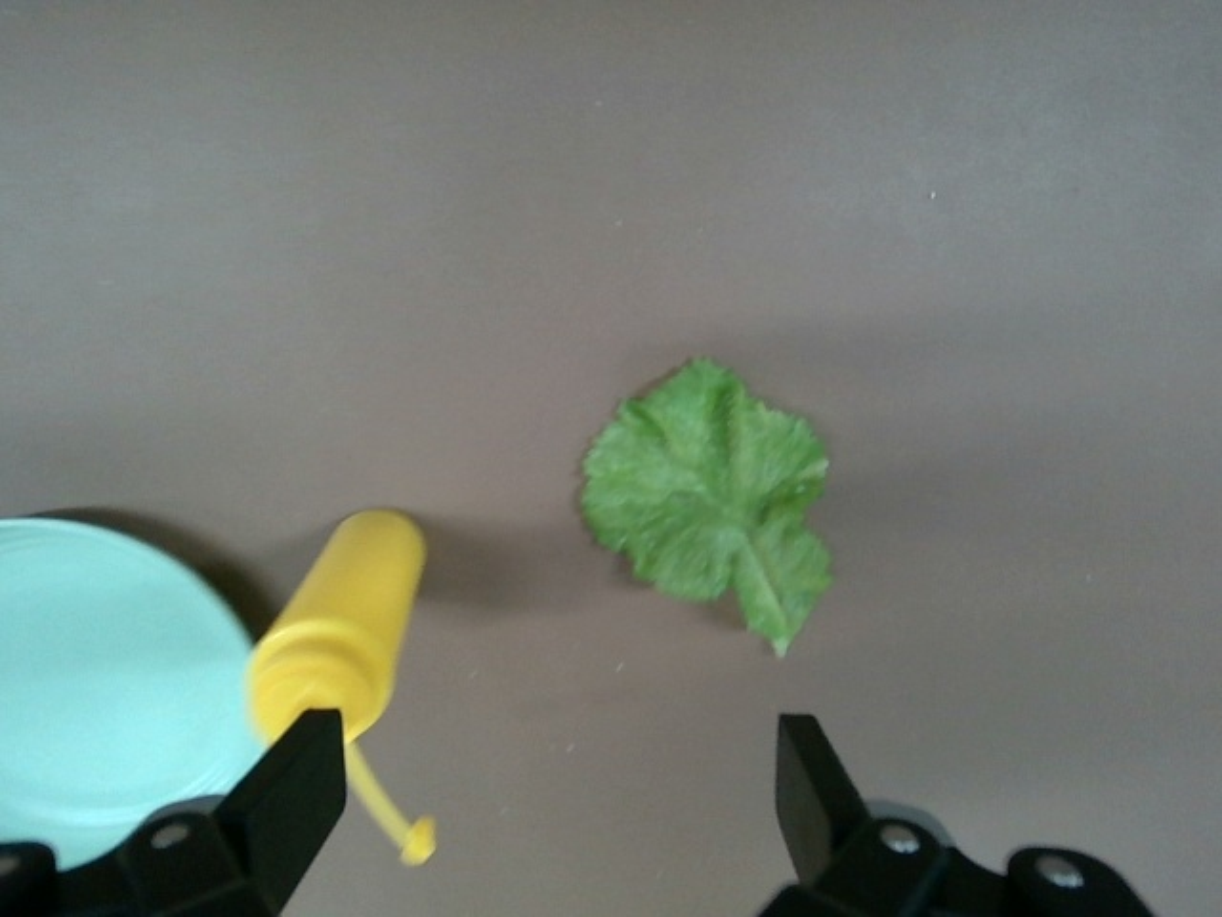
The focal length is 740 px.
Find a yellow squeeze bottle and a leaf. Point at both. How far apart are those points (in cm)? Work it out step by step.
Yellow squeeze bottle: pixel (329, 654), depth ≈ 24.1 cm
Leaf: pixel (707, 476), depth ≈ 37.9 cm
Gap in the image plane ≈ 15.1 cm
Depth gap = 37.9 - 24.1 = 13.8 cm
Straight-line distance = sqrt(gap in the image plane^2 + depth gap^2) = sqrt(15.1^2 + 13.8^2) = 20.5 cm
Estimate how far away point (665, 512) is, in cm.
38.3
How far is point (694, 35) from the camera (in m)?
0.337
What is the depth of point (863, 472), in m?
0.401
